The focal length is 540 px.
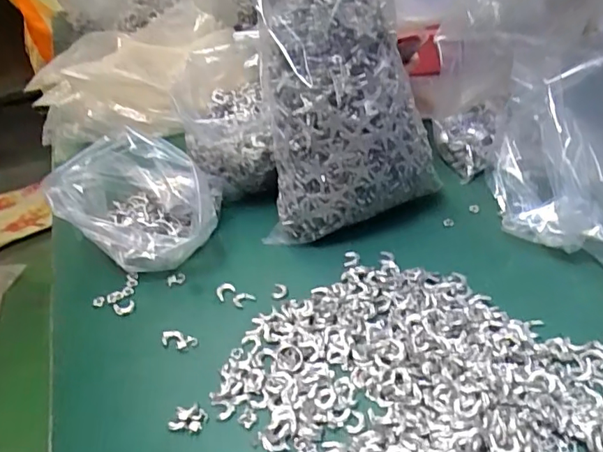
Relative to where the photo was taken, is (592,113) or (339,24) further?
(592,113)

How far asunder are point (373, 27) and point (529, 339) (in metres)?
0.279

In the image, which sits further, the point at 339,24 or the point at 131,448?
the point at 339,24

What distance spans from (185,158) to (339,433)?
302mm

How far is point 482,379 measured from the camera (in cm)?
36.8

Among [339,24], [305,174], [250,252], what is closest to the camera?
[339,24]

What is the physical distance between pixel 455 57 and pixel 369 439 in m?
0.446

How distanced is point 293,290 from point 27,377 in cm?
158.6

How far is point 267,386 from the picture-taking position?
39.7 cm

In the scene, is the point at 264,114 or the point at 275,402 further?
the point at 264,114

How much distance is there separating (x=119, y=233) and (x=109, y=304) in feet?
0.216

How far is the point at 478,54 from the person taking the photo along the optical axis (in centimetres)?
62.5

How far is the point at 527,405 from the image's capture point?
0.352 metres

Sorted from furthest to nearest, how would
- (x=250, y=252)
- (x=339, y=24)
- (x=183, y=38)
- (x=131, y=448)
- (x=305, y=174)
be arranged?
(x=183, y=38) > (x=250, y=252) > (x=305, y=174) > (x=339, y=24) > (x=131, y=448)

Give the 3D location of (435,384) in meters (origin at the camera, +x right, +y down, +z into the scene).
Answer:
(0.093, 0.111, 0.380)

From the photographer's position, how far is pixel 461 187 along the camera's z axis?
1.939 feet

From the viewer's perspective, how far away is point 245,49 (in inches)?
24.41

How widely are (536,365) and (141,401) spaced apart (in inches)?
11.42

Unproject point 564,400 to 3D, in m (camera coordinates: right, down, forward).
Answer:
(0.172, 0.114, 0.355)

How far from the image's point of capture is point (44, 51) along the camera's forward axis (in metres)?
1.559

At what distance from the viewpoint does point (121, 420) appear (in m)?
0.399

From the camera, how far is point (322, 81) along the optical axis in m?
0.451

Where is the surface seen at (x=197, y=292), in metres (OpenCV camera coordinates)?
(-0.096, 0.062, 0.502)
